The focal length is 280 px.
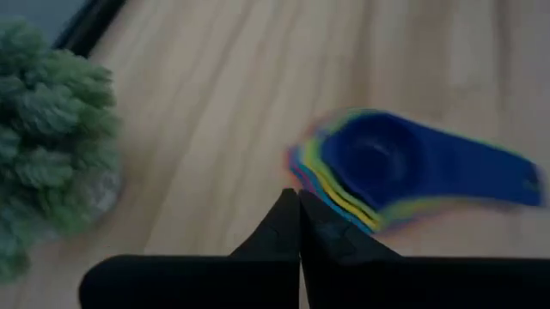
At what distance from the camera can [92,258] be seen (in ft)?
0.67

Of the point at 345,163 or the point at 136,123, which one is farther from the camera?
the point at 136,123

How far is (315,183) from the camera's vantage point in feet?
0.52

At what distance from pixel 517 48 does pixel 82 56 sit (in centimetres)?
43.0

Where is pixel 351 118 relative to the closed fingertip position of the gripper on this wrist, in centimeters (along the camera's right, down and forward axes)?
(3.3, -4.2, 5.4)

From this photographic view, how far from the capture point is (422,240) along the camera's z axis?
0.21m

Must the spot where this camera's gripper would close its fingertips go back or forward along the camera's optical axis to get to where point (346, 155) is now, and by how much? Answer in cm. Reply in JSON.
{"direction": "forward", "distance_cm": 5.1}

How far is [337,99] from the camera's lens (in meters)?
0.25

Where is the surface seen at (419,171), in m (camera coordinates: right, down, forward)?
(0.080, 0.008, 0.155)

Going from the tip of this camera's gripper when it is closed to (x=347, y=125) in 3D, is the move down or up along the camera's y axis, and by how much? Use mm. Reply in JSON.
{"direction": "up", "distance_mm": 38}

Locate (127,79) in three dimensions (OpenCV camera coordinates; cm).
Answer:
(-14.3, -7.5, 26.4)

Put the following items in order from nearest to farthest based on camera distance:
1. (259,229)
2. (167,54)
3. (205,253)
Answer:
1. (259,229)
2. (205,253)
3. (167,54)

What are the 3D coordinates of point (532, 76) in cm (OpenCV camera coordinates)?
(24.2, -7.7, 26.1)

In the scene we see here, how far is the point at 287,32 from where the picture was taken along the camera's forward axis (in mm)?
285

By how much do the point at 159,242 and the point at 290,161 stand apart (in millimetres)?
119

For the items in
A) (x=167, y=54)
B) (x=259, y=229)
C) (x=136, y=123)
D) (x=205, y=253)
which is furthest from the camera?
(x=167, y=54)

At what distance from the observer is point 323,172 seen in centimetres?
15.6

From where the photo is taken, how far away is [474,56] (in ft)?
0.89

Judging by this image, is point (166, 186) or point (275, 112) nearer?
point (166, 186)

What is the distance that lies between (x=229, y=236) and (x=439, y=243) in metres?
0.16

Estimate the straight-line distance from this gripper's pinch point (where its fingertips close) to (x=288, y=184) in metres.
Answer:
0.11

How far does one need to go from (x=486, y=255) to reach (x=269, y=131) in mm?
190

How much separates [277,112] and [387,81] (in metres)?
0.11

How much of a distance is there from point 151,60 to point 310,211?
25.7cm

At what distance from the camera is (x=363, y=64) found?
26.8cm

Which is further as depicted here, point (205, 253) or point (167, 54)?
point (167, 54)

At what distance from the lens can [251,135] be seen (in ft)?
0.79
